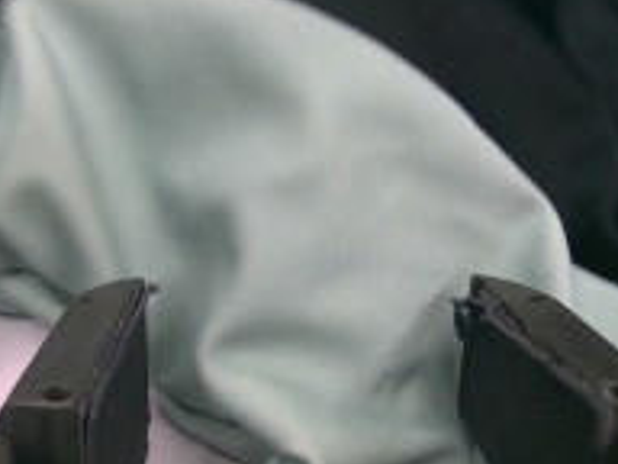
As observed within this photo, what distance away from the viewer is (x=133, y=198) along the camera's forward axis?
0.101 m

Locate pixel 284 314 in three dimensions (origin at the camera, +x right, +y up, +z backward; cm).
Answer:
(-0.3, -1.1, -9.2)

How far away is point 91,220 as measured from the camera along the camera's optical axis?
9.8 centimetres

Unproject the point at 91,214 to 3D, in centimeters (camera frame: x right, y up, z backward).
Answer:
(-3.1, 0.3, -9.8)

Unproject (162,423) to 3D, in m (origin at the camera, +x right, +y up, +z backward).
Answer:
(-0.021, -0.028, -0.097)

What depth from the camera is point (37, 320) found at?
0.340 ft

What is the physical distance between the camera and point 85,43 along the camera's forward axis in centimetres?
10.2

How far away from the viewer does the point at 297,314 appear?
0.092 meters

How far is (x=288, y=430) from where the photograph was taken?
0.280 ft

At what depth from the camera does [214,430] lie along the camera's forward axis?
9.5 centimetres

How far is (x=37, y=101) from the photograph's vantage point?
99 mm

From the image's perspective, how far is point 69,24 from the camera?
0.102 metres
